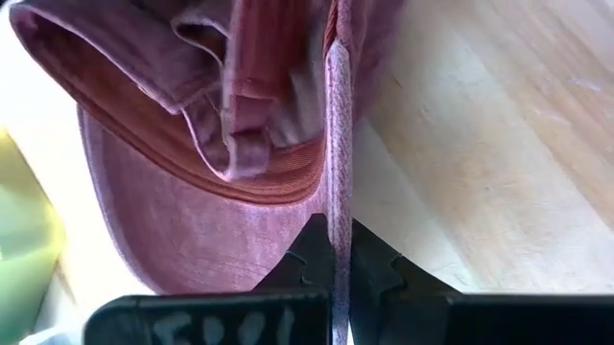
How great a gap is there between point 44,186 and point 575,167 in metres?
0.406

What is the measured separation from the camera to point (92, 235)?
0.277m

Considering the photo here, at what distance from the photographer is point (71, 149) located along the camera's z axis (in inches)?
10.54

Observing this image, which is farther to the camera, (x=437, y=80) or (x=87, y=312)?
(x=87, y=312)

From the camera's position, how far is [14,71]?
293 mm

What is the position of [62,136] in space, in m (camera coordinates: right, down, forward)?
(-0.218, -0.034, 0.272)

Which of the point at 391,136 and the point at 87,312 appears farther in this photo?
the point at 87,312

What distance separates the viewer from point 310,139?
14.0 centimetres

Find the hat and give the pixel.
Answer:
(337,196)

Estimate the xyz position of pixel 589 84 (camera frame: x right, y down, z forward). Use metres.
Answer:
(0.091, -0.029, 0.100)

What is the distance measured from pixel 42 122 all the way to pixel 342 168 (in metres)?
0.330

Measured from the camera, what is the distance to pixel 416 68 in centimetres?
12.4

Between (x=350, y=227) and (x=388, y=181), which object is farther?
(x=388, y=181)

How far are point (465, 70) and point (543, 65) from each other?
0.024m

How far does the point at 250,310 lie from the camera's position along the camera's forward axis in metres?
0.036

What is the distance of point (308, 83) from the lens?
0.445 feet

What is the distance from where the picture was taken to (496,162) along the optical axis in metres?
0.116

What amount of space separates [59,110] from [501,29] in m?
0.327
